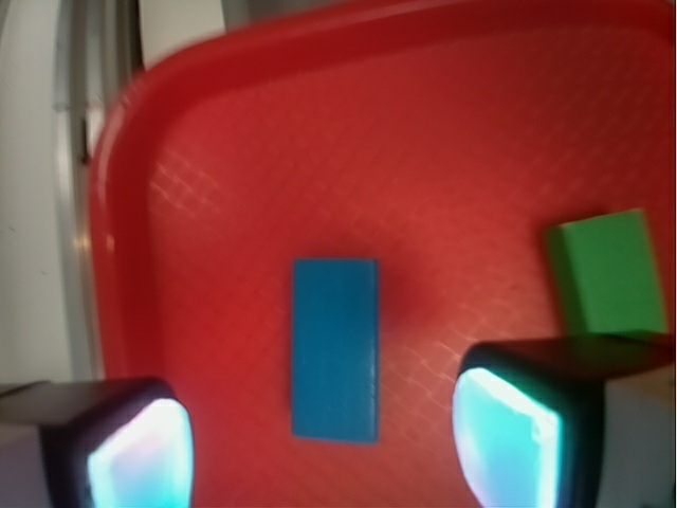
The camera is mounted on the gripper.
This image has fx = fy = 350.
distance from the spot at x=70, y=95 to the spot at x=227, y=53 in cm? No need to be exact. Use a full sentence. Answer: The vector from the spot at x=70, y=95 to the spot at x=227, y=53 has a length of 8 cm.
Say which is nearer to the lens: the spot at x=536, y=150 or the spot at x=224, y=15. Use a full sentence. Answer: Between the spot at x=536, y=150 and the spot at x=224, y=15, the one closer to the camera is the spot at x=536, y=150.
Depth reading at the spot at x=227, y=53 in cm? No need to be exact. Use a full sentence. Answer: In camera coordinates, the spot at x=227, y=53 has a depth of 13 cm.
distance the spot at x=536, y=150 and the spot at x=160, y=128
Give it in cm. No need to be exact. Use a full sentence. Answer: The actual distance between the spot at x=536, y=150 and the spot at x=160, y=128 is close to 14 cm.
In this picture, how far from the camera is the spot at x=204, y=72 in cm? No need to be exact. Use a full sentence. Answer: Looking through the camera, the spot at x=204, y=72 is about 13 cm away.
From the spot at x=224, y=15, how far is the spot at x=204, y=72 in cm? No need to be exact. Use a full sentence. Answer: The 3D distance between the spot at x=224, y=15 and the spot at x=204, y=72 comes to 4 cm.
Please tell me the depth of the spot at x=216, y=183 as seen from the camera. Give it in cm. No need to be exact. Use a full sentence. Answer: The z-distance from the camera to the spot at x=216, y=183 is 14 cm.
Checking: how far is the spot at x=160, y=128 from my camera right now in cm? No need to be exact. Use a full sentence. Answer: The spot at x=160, y=128 appears at a camera distance of 14 cm.
